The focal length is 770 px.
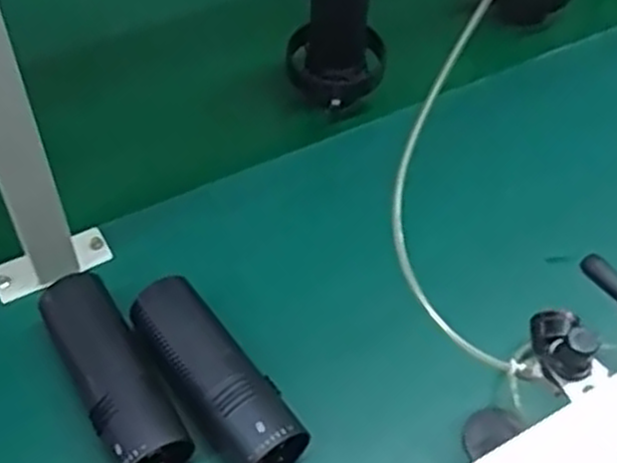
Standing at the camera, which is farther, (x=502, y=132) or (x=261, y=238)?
(x=502, y=132)

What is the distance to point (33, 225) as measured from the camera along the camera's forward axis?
29.69 inches

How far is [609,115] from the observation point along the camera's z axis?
0.846m

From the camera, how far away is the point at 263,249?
0.693 metres

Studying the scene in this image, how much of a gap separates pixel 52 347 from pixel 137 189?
0.817 feet

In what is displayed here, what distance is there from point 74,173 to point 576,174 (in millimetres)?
490

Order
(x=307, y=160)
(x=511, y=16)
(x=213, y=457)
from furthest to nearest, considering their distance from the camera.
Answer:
(x=511, y=16) → (x=307, y=160) → (x=213, y=457)

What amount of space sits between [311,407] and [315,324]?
0.257 ft

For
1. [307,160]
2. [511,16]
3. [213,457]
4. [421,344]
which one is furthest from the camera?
[511,16]

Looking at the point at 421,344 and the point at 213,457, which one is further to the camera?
the point at 421,344

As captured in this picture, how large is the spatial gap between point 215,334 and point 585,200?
39.0cm

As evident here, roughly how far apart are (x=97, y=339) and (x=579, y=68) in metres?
0.631

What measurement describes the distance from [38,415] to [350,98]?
0.433m

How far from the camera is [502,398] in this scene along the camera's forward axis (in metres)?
0.605

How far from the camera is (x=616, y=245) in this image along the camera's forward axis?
2.368 feet

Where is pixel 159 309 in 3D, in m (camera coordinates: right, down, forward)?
(-0.114, 0.059, 0.579)

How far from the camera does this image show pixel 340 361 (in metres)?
0.638

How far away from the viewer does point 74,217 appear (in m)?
0.775

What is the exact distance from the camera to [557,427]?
441 millimetres

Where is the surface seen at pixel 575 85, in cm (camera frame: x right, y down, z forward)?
(29.2, -16.1, 87.2)

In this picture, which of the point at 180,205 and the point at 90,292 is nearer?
the point at 90,292

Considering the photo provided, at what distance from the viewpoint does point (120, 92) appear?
777 mm

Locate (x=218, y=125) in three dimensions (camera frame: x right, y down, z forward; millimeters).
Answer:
(-96, -112, 810)
